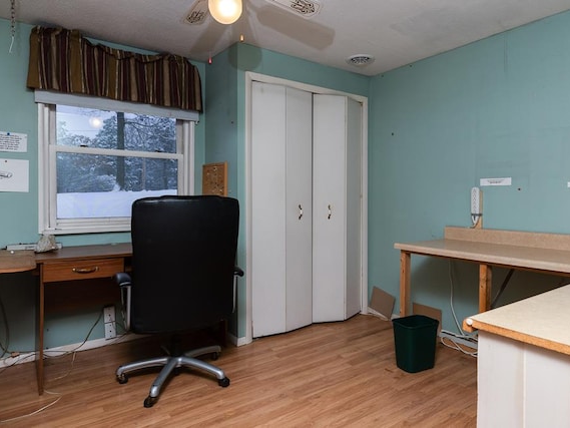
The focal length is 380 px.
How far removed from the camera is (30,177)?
2.60m

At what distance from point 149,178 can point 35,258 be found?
44.4 inches

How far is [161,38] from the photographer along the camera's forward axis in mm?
2786

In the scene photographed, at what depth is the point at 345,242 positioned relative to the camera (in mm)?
3422

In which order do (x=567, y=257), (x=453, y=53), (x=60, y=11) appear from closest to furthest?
(x=567, y=257) < (x=60, y=11) < (x=453, y=53)

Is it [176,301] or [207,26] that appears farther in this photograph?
[207,26]

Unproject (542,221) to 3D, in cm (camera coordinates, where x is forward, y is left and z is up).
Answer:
(246, -169, -5)

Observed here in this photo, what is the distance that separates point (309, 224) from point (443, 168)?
1.19 meters

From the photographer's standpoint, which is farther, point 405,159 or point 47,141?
point 405,159

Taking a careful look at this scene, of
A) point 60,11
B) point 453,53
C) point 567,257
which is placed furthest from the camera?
point 453,53

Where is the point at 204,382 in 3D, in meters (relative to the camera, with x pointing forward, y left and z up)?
(2.31, 0.49, -1.03)

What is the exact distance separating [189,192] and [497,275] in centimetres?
250

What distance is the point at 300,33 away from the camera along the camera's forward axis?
8.81 feet

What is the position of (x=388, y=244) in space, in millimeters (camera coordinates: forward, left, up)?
(3519, -968, -282)

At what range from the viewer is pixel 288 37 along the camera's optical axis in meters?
2.74

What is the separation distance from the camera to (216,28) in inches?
103

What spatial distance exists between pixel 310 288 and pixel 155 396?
160cm

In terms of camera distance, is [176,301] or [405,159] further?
[405,159]

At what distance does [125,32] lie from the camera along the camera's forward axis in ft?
8.82

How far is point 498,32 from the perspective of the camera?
2.65 m

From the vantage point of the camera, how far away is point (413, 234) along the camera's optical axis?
130 inches

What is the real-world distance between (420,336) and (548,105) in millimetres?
1710

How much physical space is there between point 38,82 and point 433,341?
3135 millimetres
